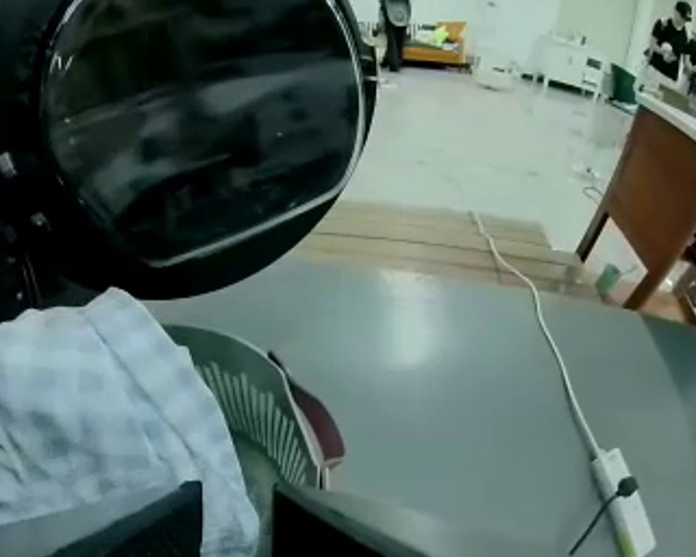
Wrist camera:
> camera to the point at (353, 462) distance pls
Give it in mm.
472 millimeters
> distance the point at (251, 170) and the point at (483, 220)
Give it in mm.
1250 millimeters
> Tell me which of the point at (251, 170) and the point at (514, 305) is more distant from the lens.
the point at (514, 305)
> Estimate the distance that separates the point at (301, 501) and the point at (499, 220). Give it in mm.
1535 millimeters
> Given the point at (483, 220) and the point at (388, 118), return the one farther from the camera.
the point at (388, 118)
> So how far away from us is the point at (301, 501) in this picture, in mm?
77 millimeters
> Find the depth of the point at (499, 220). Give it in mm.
1432 millimeters
